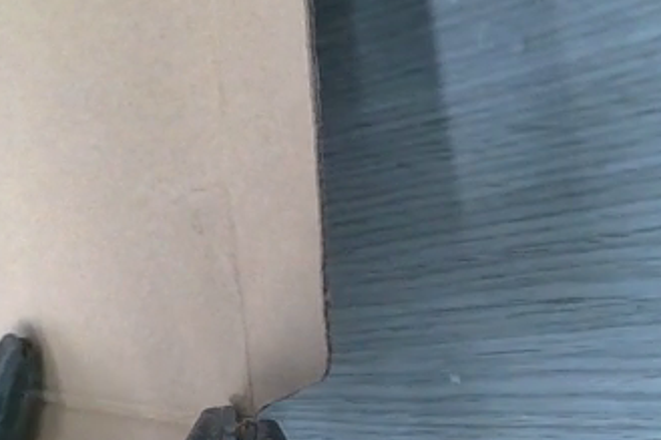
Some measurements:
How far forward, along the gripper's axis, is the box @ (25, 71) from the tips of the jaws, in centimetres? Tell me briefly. The box @ (25, 71) is 9 cm ahead.
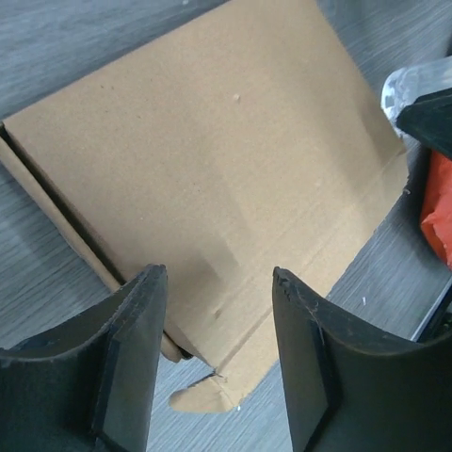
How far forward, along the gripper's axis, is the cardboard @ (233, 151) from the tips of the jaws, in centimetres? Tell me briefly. The cardboard @ (233, 151) is 6 cm ahead.
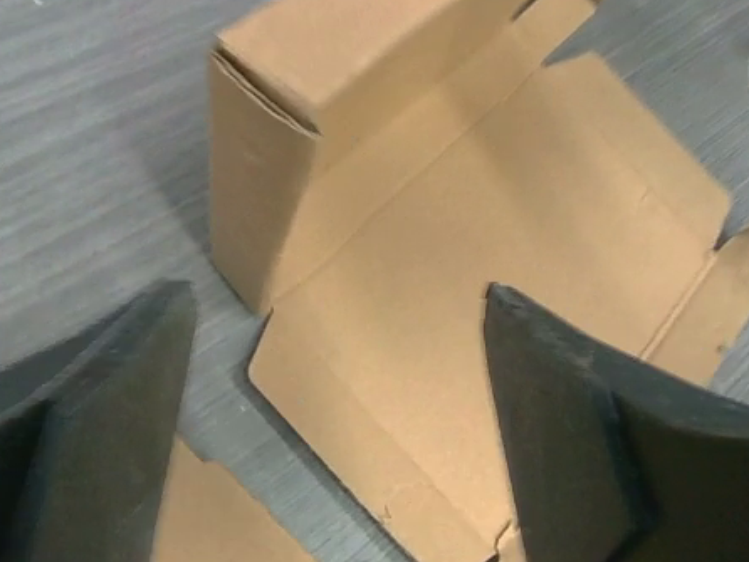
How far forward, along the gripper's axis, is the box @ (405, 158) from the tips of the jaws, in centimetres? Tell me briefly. The box @ (405, 158) is 13 cm ahead.
